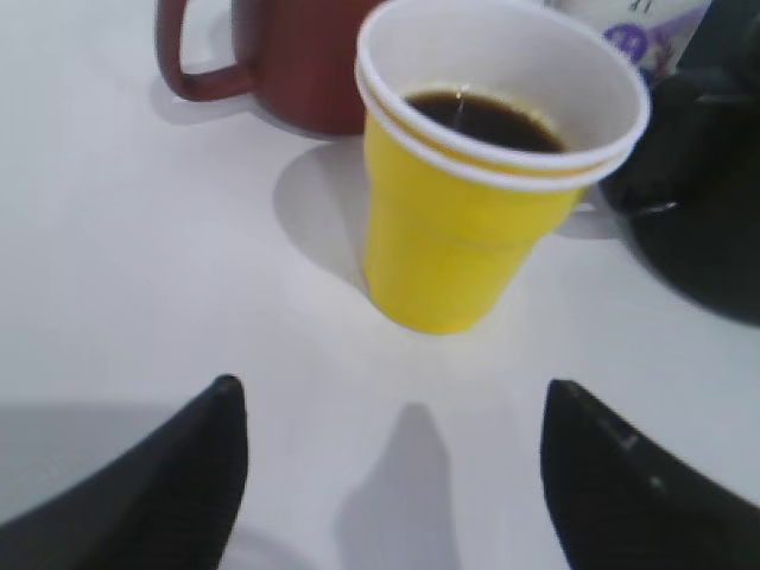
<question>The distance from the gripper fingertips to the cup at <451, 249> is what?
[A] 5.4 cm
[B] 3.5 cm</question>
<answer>[A] 5.4 cm</answer>
